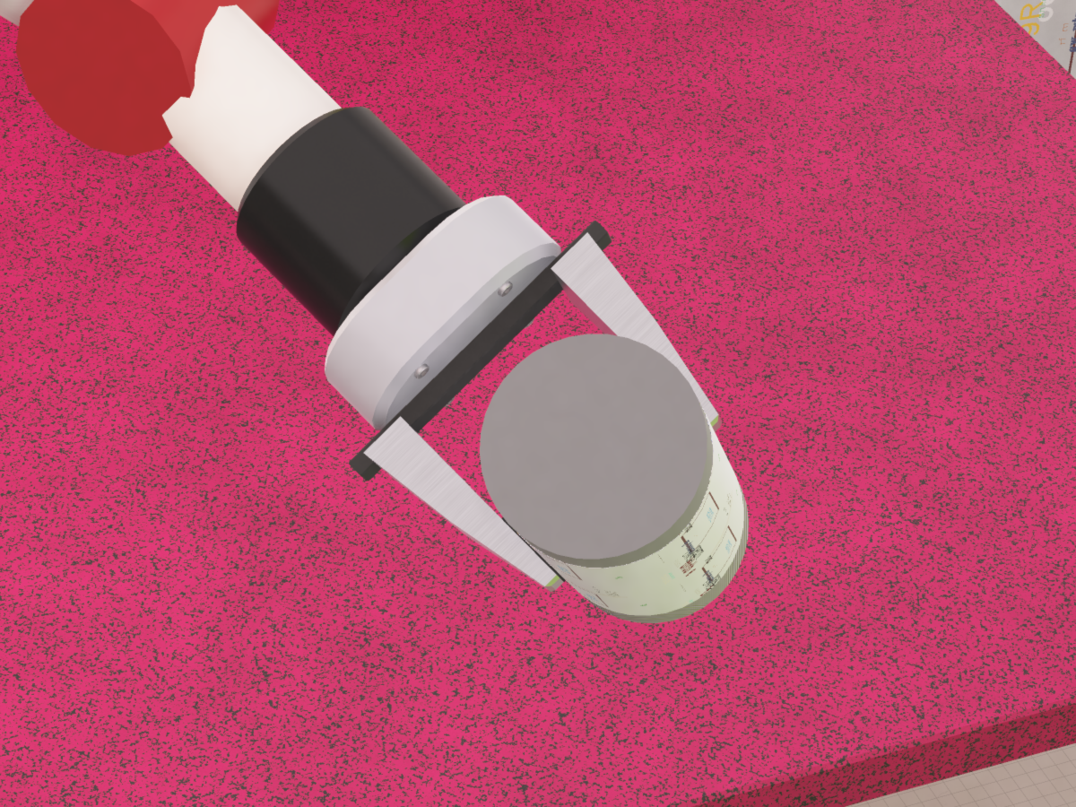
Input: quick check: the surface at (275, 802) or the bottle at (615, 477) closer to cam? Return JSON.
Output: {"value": "bottle at (615, 477)"}
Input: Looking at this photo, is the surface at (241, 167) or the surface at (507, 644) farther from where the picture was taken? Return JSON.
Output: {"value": "surface at (507, 644)"}
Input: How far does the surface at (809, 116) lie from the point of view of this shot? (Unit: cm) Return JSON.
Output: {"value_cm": 156.3}
